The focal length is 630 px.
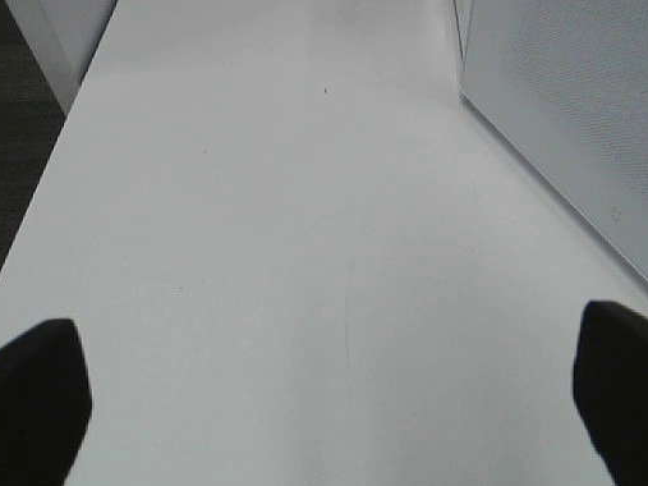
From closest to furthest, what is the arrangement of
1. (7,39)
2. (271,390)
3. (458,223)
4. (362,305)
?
(271,390) → (362,305) → (458,223) → (7,39)

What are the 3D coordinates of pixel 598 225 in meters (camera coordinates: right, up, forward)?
(0.189, 0.012, 0.433)

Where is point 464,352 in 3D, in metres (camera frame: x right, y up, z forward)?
(0.088, -0.069, 0.396)

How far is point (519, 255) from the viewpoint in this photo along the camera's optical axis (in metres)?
0.438

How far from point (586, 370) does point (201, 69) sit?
533mm

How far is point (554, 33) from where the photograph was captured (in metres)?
0.395

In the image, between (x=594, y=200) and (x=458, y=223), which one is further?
(x=458, y=223)

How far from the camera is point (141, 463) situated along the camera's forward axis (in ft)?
1.208

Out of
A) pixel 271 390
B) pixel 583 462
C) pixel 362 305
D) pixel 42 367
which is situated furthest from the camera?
pixel 362 305

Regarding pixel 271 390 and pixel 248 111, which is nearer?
pixel 271 390

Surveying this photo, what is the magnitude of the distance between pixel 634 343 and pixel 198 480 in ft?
1.012

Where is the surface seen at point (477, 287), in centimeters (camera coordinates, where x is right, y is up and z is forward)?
(10.3, -3.0, 42.4)

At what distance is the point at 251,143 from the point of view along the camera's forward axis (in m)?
0.525

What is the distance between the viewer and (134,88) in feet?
1.903

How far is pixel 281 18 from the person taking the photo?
633 millimetres

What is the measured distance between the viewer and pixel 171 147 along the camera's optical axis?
0.528 metres

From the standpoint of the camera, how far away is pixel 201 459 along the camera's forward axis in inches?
14.45

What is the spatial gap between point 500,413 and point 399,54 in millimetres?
349

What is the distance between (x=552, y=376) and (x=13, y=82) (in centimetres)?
180.3

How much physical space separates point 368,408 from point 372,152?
0.216 meters

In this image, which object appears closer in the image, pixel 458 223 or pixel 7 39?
pixel 458 223

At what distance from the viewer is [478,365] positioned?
1.278ft

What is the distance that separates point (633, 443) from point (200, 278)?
36.8cm
